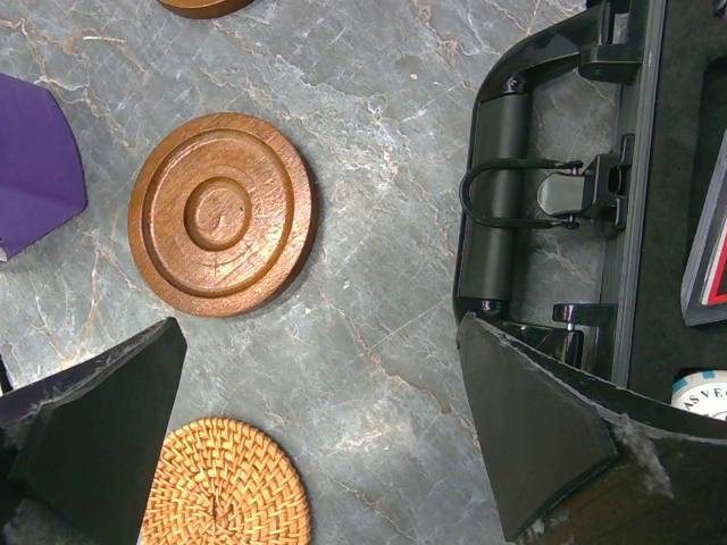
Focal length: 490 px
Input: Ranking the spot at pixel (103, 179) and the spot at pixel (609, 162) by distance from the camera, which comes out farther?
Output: Between the spot at pixel (609, 162) and the spot at pixel (103, 179), the one that lies farther from the camera is the spot at pixel (103, 179).
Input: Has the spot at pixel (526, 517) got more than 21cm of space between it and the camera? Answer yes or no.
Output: No.
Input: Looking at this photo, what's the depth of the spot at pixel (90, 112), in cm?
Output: The spot at pixel (90, 112) sits 29.2cm from the camera.
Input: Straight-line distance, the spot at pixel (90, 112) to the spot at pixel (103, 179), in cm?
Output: The real-world distance between the spot at pixel (90, 112) and the spot at pixel (103, 179) is approximately 4.6cm.
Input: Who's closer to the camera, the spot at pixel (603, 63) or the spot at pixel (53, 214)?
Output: For the spot at pixel (603, 63) versus the spot at pixel (53, 214), closer to the camera is the spot at pixel (603, 63).
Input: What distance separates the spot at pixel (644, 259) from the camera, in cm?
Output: The spot at pixel (644, 259) sits 17.1cm from the camera.
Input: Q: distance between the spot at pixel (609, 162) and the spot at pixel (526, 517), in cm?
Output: The straight-line distance between the spot at pixel (609, 162) and the spot at pixel (526, 517) is 12.5cm.
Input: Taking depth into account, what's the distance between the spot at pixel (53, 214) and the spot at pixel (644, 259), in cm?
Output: The estimated distance from the spot at pixel (644, 259) to the spot at pixel (53, 214) is 29.8cm.
